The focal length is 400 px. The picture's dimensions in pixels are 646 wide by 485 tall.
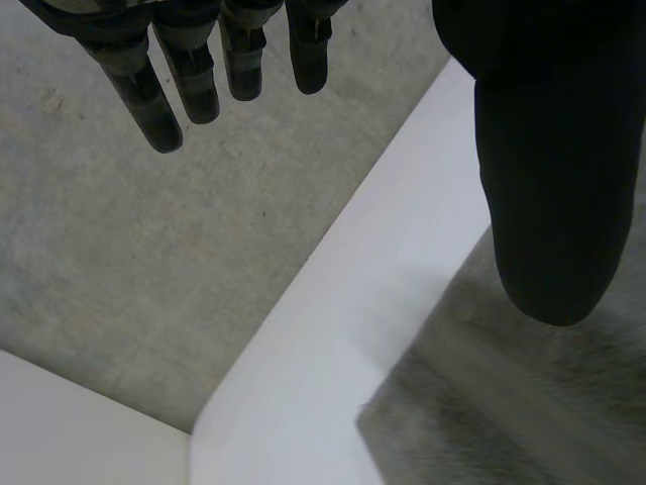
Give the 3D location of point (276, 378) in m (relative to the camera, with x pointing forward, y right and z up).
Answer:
(0.524, -0.063, -0.176)

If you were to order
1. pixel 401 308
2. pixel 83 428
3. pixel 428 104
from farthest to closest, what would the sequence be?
pixel 428 104 > pixel 83 428 > pixel 401 308

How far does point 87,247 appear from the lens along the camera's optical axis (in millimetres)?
555

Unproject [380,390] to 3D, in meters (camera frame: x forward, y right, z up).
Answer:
(0.375, 0.053, -0.137)

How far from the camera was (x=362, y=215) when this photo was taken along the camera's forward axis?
1.920 ft

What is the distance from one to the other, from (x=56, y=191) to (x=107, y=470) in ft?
1.196

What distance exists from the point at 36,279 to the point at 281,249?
34.4 centimetres

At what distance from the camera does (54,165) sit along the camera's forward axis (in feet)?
1.722

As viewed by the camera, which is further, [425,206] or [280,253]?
[280,253]

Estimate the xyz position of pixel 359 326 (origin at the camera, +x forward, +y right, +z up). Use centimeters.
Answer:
(45.4, 4.1, -9.3)

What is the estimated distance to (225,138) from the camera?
583 mm

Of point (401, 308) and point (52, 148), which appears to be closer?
point (401, 308)

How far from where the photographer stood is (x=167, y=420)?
62.6 centimetres

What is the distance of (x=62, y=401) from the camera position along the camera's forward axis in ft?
1.725

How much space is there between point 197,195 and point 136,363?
0.273 meters

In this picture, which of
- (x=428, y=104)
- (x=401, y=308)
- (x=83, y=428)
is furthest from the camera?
(x=428, y=104)

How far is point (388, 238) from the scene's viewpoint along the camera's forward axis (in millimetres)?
502

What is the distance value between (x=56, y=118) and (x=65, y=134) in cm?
2.2

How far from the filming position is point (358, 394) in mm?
398

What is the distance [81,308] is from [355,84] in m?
0.532

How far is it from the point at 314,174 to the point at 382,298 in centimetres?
26.3

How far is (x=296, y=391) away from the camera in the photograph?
0.476 metres
